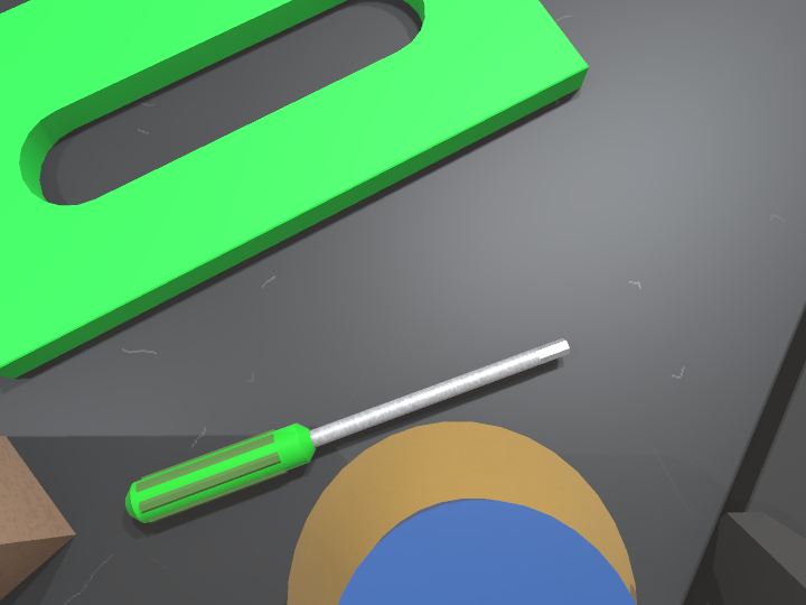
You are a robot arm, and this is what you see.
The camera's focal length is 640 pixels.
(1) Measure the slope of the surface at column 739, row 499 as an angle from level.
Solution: Approx. 90 degrees.
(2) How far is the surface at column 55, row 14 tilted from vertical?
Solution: Approx. 90 degrees.
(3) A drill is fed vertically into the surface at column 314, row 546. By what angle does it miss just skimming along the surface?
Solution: Approx. 27 degrees.
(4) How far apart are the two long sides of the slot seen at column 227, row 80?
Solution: Approx. 0.038 m.
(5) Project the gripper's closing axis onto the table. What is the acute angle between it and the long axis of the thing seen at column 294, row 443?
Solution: Approx. 18 degrees.
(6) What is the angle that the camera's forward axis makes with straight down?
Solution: Approx. 16 degrees.
